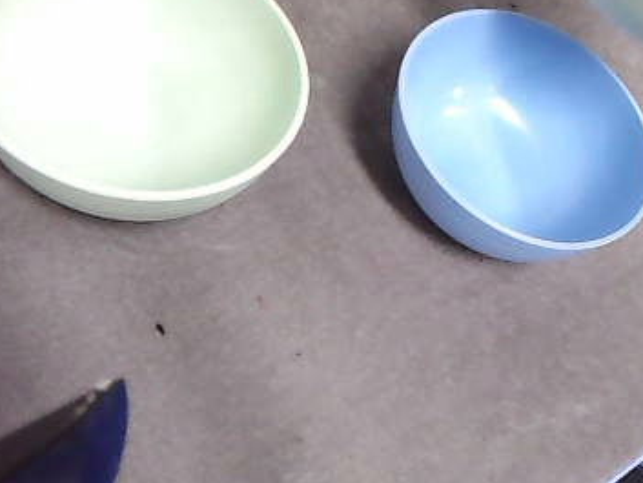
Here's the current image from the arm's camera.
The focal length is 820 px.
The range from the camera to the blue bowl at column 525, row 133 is 17.4 in.
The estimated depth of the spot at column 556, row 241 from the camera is 15.5 in.
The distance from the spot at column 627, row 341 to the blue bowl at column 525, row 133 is 4.8 in.
